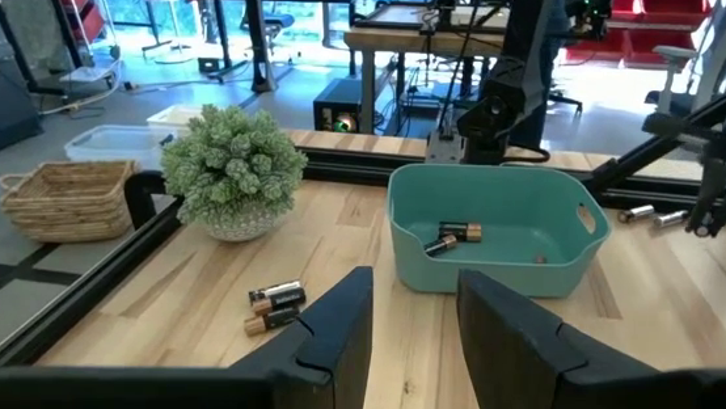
<question>What's the distance to the teal bin at x=494, y=227 from the camera position, in cm? A rough figure will do. Digits only.</question>
<answer>50</answer>
<question>What is the distance between the camera and the point at x=332, y=51, in cm? A rough figure will do. Digits only.</question>
<answer>446</answer>
<question>what is distance of the point at x=564, y=344 to the camera
[cm] A rough figure will do. Digits only.</question>
<answer>6</answer>
<question>Which one is more distant from the lens: the point at x=39, y=269 or the point at x=410, y=400?</question>
<answer>point at x=39, y=269</answer>
